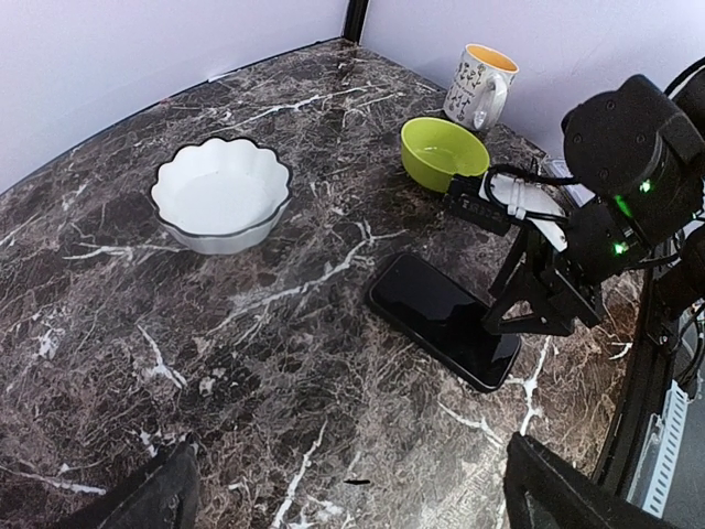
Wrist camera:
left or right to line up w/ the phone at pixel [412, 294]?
right

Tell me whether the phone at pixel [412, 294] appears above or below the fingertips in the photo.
above

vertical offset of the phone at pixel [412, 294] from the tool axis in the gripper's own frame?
0.078 meters down

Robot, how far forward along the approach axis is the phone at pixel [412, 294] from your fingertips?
0.244 meters

